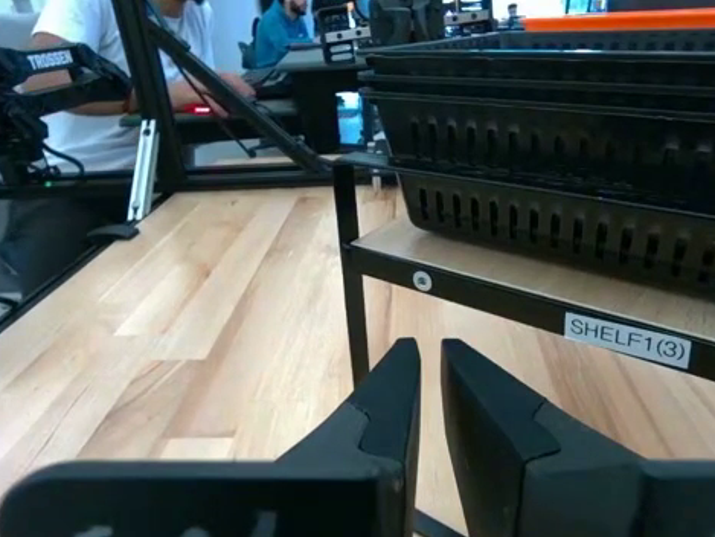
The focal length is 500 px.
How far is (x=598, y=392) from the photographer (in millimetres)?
314

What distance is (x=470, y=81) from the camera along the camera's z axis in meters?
0.15

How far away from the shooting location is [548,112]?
0.14 m

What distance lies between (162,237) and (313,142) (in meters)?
0.50

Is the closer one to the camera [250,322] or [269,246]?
[250,322]

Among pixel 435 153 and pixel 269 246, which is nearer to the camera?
pixel 435 153

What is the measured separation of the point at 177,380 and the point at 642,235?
0.32 m

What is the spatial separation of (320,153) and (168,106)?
370 millimetres

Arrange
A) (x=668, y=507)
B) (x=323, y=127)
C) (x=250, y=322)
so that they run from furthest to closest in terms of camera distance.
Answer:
(x=323, y=127)
(x=250, y=322)
(x=668, y=507)

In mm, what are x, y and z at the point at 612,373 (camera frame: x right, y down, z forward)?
(176, 72, 329)

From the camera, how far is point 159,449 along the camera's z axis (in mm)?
306

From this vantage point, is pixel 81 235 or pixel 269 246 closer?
pixel 269 246

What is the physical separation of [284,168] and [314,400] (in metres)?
0.53

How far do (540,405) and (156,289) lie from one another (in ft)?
1.55

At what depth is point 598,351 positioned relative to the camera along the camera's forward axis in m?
0.35

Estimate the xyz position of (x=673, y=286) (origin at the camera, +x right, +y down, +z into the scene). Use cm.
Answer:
(9.4, 0.5, 14.1)

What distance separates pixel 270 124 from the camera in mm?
709

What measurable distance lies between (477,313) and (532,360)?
0.229 ft

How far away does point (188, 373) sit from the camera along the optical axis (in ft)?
1.21

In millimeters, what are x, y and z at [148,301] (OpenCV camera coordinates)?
(-192, 30, 470)

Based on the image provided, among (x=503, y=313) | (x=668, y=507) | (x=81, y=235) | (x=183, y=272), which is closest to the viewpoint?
(x=668, y=507)

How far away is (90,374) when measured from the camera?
37.8cm

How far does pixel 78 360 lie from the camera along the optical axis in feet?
1.30
